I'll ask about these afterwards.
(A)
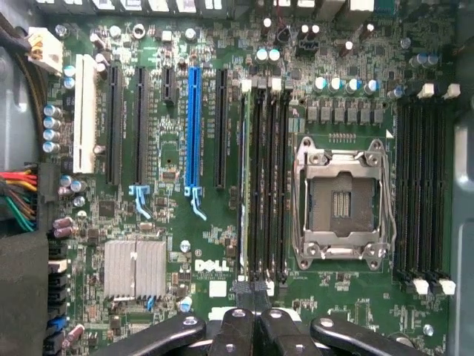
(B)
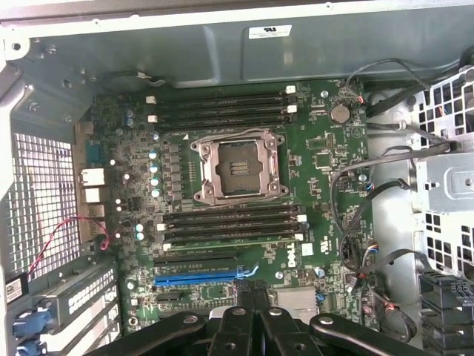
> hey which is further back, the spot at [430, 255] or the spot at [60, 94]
spot at [430, 255]
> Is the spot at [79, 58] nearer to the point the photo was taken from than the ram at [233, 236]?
Yes.
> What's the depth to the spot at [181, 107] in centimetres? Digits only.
32.1
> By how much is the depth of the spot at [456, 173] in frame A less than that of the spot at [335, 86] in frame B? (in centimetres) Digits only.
9.0
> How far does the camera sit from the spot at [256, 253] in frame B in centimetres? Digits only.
32.4
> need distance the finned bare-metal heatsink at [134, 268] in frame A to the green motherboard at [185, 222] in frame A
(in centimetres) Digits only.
5.1
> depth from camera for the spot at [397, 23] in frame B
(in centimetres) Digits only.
20.3
